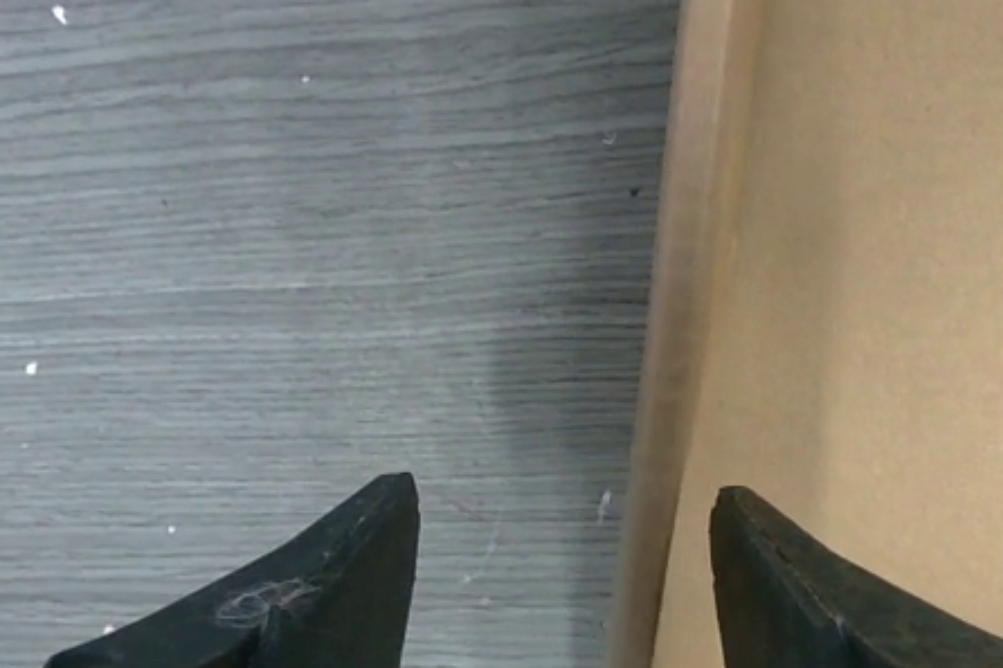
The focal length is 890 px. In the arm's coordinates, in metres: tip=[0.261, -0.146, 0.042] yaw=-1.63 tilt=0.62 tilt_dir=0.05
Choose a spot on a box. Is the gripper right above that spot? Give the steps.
Box: at (968, 286)
Spot straight below the gripper: (571, 432)
Gap right in the picture: about 0.074 m
Gap up in the picture: about 0.031 m
Picture right, in the arm's axes = (cos(yaw), sin(yaw)) = (cos(-1.63), sin(-1.63)) = (-0.059, -0.998)
Picture up, in the arm's axes = (-sin(yaw), cos(yaw)) = (0.998, -0.059)
Move = gap right * picture right + gap up * picture up = 0.074 * (-0.059, -0.998) + 0.031 * (0.998, -0.059) = (0.027, -0.076) m
New position = tip + move = (0.261, -0.146) + (0.027, -0.076) = (0.288, -0.222) m
Distance to move = sqrt(0.027^2 + (-0.076)^2) = 0.081 m
Lined up (within 0.02 m)? 0.081 >= 0.02, so no
